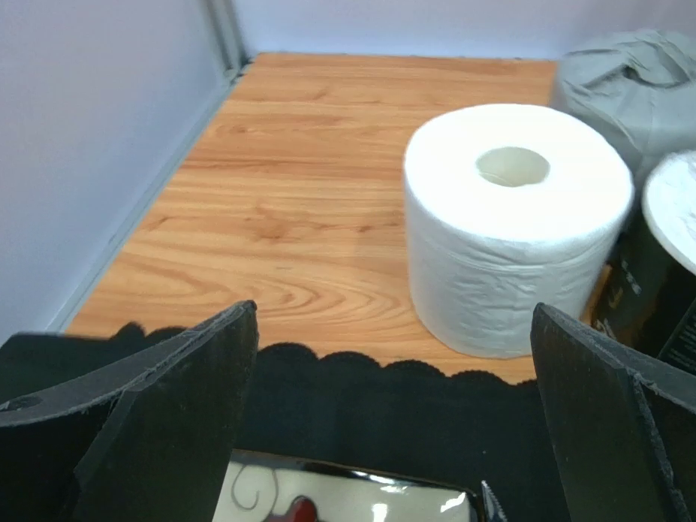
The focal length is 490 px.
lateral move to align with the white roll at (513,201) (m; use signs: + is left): -0.05
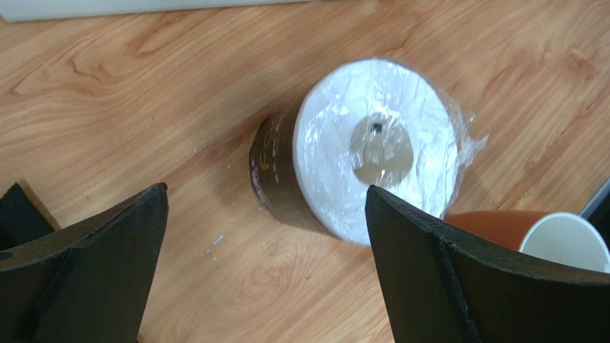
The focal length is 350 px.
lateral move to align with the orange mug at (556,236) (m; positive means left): -0.19
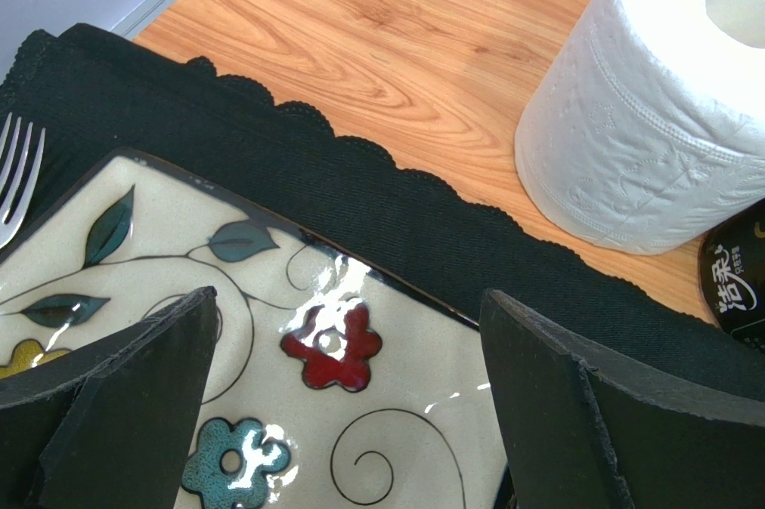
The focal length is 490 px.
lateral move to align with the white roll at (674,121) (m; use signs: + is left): -0.12
